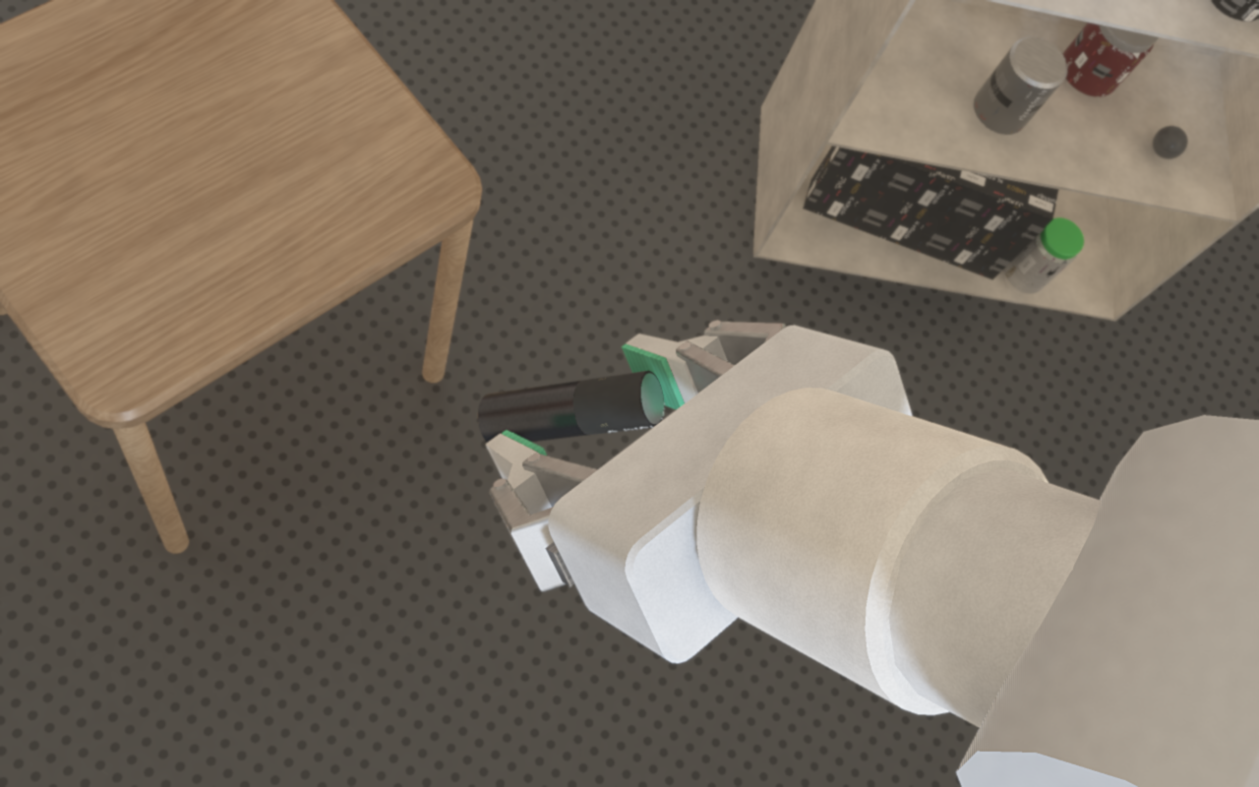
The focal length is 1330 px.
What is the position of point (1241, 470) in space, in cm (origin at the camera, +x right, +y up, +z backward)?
(13.0, -1.6, -28.3)

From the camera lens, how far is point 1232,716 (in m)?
0.251

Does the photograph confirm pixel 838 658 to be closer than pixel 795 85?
Yes

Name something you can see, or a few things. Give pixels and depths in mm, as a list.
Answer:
- battery (574, 407): 493 mm

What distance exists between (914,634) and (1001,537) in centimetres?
3.3

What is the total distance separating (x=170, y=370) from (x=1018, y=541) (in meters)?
1.019

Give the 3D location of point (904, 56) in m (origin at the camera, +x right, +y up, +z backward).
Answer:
(0.351, 0.430, -1.703)

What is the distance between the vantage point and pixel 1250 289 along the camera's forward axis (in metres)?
2.060

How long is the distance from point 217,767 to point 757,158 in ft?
3.638

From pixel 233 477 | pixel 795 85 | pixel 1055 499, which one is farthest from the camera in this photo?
pixel 795 85

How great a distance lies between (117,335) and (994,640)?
1.050 m

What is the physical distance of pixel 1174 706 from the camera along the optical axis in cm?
25.4

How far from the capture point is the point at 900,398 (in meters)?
0.428

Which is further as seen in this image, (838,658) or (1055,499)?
(838,658)

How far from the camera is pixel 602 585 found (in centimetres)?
40.3

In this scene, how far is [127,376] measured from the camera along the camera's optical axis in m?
1.187

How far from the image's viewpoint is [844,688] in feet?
5.553

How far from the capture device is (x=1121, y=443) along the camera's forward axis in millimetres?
1910
